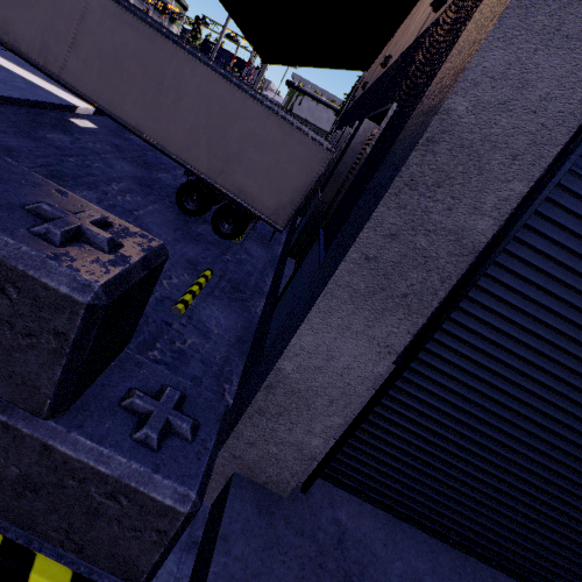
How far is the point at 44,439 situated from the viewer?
85.3 inches

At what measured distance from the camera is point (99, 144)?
1163 centimetres

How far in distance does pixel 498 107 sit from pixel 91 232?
2.43 metres

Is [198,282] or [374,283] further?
[198,282]

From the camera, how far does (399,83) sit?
5794 mm

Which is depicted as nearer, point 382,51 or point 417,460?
point 417,460

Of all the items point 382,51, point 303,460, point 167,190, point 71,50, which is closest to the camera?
point 303,460

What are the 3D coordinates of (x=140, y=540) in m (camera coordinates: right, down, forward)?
(-0.97, 1.58, 2.42)

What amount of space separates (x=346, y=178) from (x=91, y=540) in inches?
280

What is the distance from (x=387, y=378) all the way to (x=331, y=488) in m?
1.40

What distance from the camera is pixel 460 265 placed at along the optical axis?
243 centimetres

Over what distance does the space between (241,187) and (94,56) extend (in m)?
5.28

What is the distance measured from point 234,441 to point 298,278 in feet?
9.00

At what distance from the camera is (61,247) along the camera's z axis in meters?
1.93

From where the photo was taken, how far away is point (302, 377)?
9.30 feet

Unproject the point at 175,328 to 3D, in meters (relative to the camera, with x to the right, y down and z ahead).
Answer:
(-2.04, 0.64, 6.44)

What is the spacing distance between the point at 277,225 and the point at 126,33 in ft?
21.3

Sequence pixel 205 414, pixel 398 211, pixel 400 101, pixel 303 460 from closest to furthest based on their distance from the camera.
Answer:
pixel 398 211 < pixel 205 414 < pixel 303 460 < pixel 400 101

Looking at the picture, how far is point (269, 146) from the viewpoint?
10.0m

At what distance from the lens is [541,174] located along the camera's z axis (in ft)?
7.79

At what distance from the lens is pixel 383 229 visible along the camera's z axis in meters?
2.37

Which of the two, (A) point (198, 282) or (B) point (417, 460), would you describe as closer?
(B) point (417, 460)

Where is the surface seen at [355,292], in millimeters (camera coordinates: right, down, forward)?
(426, 1, 2547)
